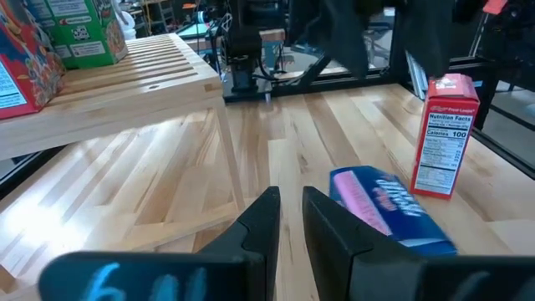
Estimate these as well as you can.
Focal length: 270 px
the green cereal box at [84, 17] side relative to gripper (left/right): Left
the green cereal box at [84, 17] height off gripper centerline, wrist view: Up 9.5 centimetres
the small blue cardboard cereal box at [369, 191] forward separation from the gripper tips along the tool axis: 3.9 centimetres
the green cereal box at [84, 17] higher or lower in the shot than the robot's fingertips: Higher
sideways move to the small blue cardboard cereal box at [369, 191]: Right 4.6 centimetres
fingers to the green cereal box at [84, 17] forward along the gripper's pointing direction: 23.8 centimetres
